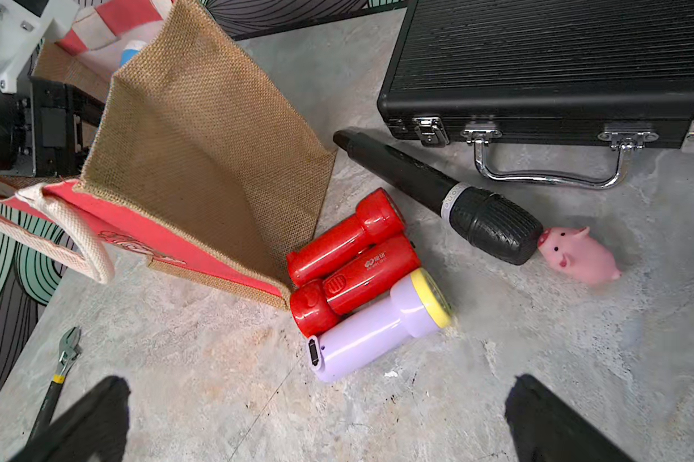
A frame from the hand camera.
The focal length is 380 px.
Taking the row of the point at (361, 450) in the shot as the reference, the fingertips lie above it.
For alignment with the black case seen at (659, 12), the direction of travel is right.
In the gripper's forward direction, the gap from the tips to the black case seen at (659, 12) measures 24.5 centimeters.
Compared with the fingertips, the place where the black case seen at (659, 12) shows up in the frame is higher.
